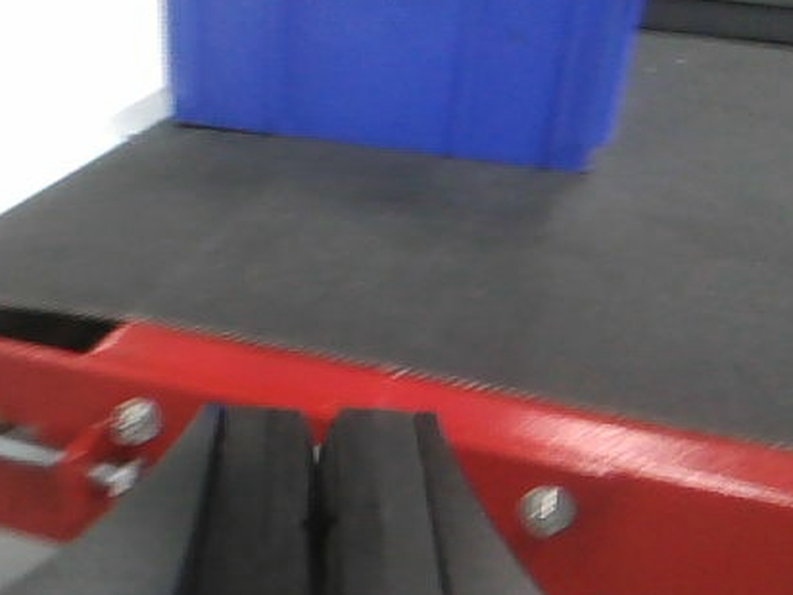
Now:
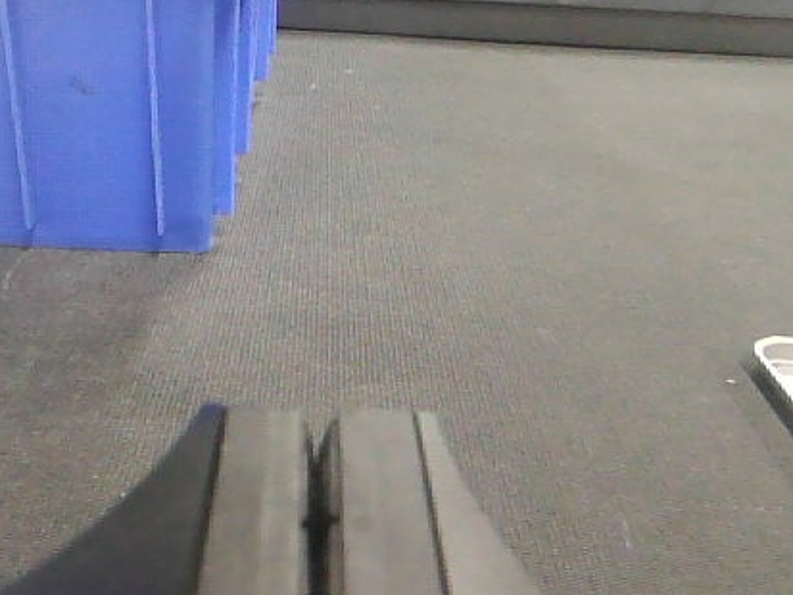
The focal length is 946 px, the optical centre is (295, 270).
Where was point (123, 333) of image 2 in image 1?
[536, 211]
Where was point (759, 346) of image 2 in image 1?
out of view
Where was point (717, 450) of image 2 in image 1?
out of view
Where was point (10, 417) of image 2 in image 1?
[475, 243]
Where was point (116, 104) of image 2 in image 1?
[539, 54]
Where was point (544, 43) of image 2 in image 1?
out of view
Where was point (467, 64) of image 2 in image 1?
out of view
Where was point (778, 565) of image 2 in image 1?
out of view
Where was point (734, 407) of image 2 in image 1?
out of view
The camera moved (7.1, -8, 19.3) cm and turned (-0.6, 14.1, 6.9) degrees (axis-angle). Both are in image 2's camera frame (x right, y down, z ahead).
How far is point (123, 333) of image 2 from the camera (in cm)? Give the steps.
In image 1: (536, 211)
Lens distortion: small
Corrected for the turn = (536, 211) rotated by (0.6, -14.1, -6.9) degrees = (290, 189)
Parallax in x = 290 - 123 = 167 px
Pixels from centre = 290 - 295 = -5 px
Depth = (focal length × move right - pixels from centre × move ahead) / parallax = (946 × 7.1 - (-5) × 19.3) / 167 = (6716.6 - (-96.5)) / 167 = 6813.1 / 167 = 40.8 cm
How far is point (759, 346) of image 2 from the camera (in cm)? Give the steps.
In image 1: out of view, so can't triangulate
Depth ≈ 41.9 cm
